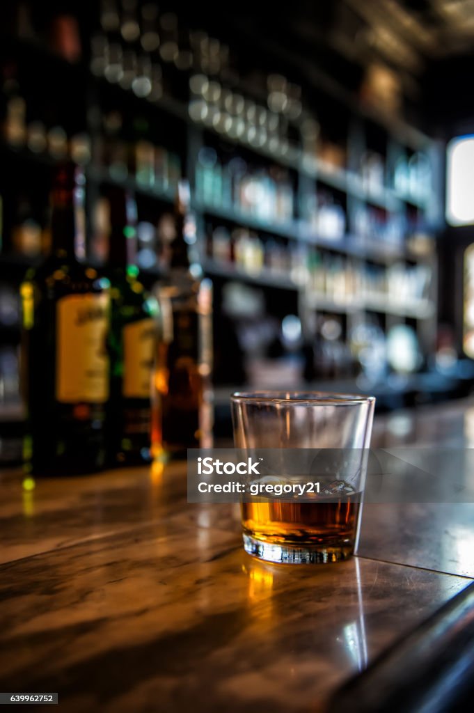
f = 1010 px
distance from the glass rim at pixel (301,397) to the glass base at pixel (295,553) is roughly 4.5 inches
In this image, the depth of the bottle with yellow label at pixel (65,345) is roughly 34.8 inches.
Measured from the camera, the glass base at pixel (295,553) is 23.4 inches away.
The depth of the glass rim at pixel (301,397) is 26.2 inches.
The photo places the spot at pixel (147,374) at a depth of 37.1 inches.
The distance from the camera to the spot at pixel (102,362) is 35.2 inches.
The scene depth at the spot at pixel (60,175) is 35.0 inches.
